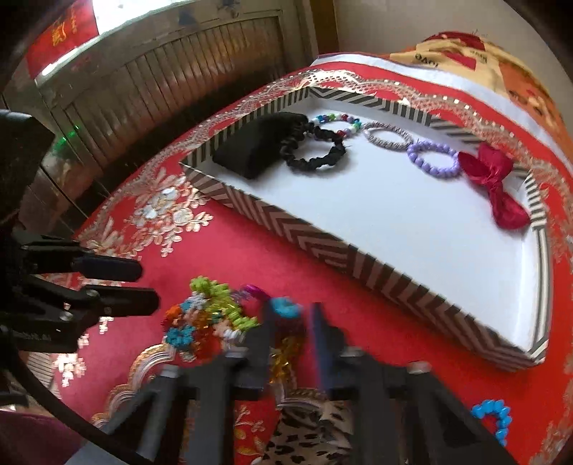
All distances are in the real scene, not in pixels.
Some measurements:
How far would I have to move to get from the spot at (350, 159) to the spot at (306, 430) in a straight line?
22.2 centimetres

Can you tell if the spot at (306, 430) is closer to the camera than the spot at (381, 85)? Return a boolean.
True

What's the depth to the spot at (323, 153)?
20.9 centimetres

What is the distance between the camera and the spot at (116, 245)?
19.8 centimetres

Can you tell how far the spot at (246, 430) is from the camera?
9.6 centimetres

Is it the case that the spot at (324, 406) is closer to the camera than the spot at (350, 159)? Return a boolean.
True

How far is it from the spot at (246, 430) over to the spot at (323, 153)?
24.3 centimetres

